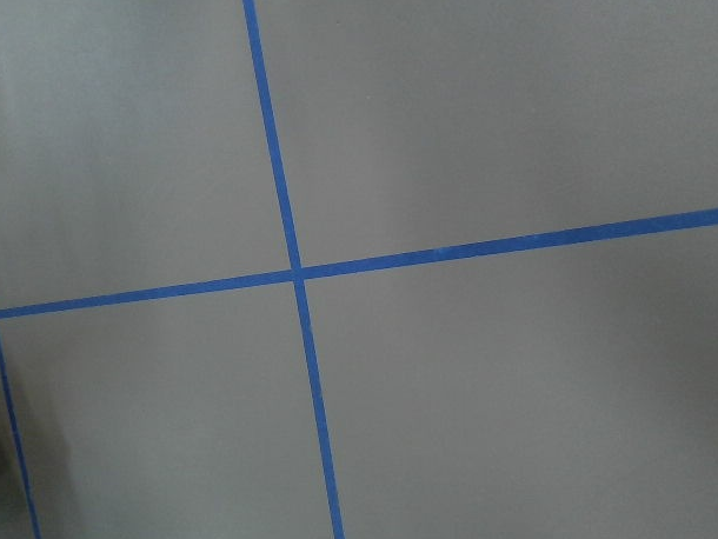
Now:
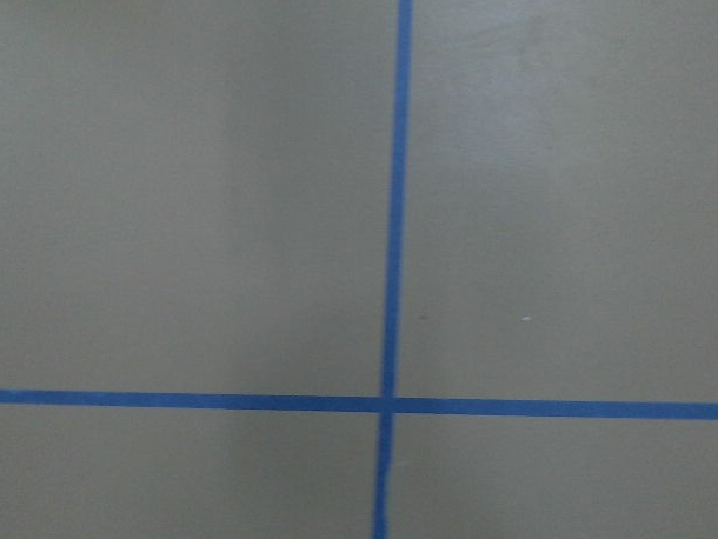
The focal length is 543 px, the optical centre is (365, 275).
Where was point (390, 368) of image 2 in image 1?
out of view
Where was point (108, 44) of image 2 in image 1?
out of view
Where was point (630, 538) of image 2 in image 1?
out of view
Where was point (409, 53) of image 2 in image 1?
out of view
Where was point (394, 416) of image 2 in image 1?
out of view
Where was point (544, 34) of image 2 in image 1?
out of view
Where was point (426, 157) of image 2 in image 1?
out of view
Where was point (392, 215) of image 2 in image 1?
out of view
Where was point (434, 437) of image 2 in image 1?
out of view
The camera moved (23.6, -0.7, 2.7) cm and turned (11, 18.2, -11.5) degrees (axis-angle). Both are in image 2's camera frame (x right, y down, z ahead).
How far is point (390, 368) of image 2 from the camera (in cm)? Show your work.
Match in image 1: out of view, so can't triangulate
Depth ≈ 34.9 cm
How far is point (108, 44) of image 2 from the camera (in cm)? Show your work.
Match in image 1: out of view, so can't triangulate
Depth ≈ 38.8 cm
